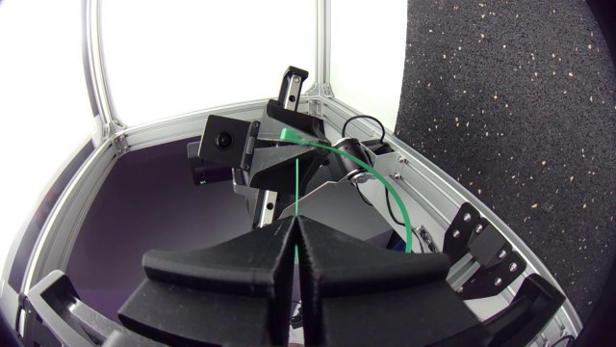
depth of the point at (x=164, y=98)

58.4 centimetres

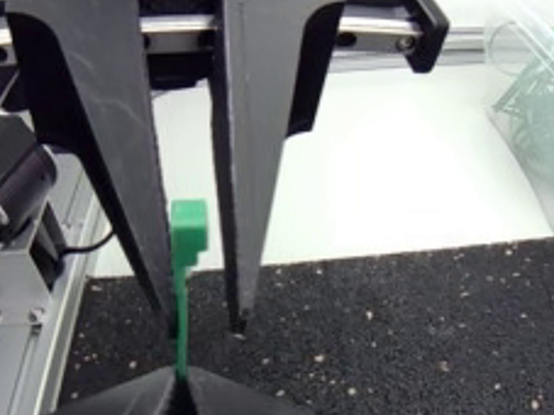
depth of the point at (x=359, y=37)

15.8 centimetres

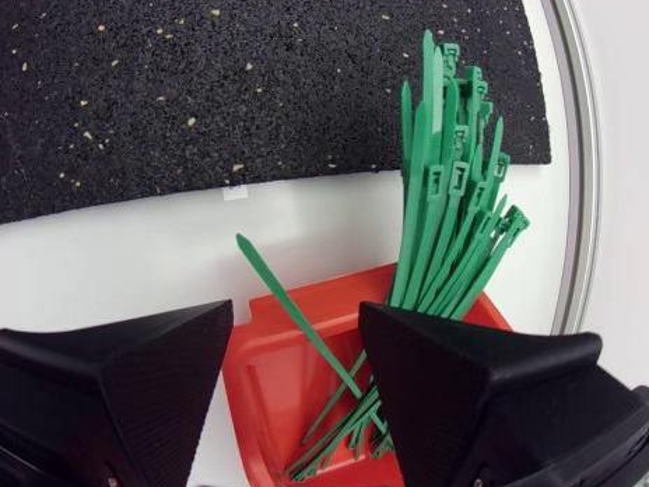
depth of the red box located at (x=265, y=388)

21.7 centimetres

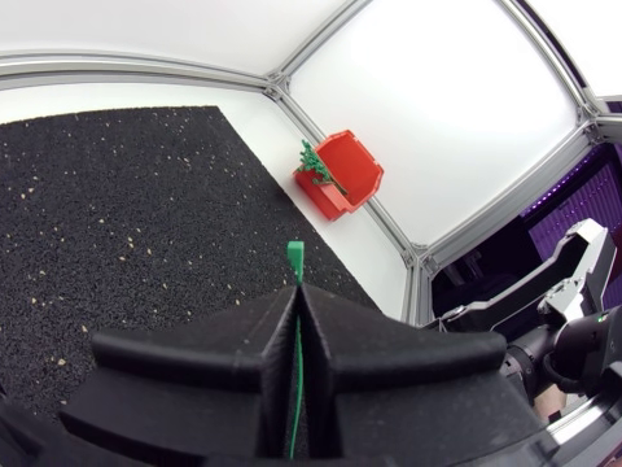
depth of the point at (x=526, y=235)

156.8 centimetres

